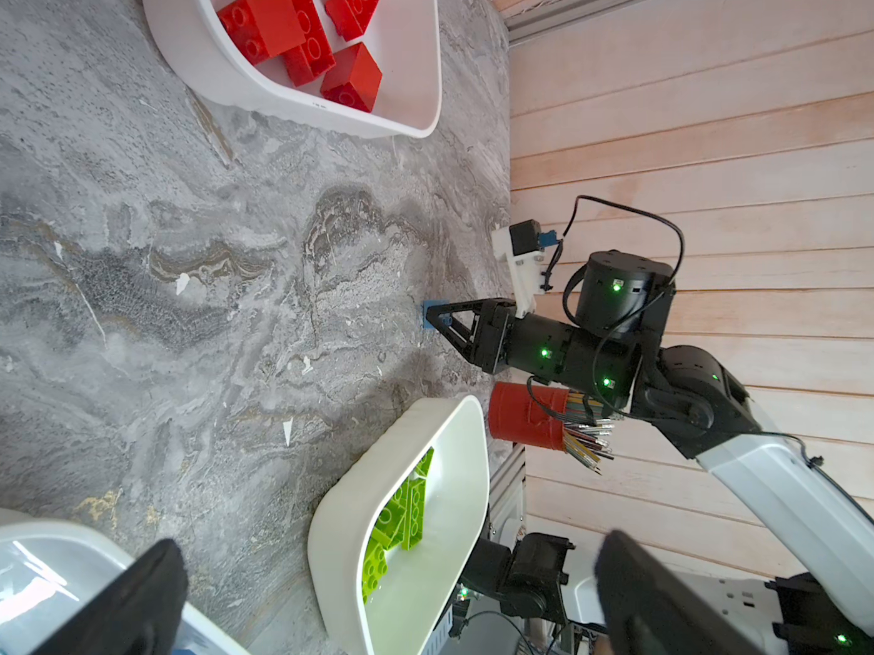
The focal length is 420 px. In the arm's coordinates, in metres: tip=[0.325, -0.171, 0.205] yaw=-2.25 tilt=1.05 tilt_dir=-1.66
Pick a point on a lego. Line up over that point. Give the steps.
Lego: pixel (429, 323)
Where the gripper would land: (55, 442)
Gap right in the picture ≈ 0.366 m
Gap up in the picture ≈ 0.061 m
Picture right, in the arm's axes = (cos(yaw), sin(yaw)) = (cos(-2.25), sin(-2.25)) = (-0.628, -0.778)
Picture up, in the arm's axes = (-sin(yaw), cos(yaw)) = (0.778, -0.628)
Move = gap right × picture right + gap up × picture up = 0.366 × (-0.628, -0.778) + 0.061 × (0.778, -0.628) = (-0.182, -0.323) m
Goal = tip + move = (0.325, -0.171) + (-0.182, -0.323) = (0.143, -0.494) m
Length of the move = √((-0.182)² + (-0.323)²) = 0.371 m
Lined up already (within 0.02 m)? 0.371 ≥ 0.02, so no
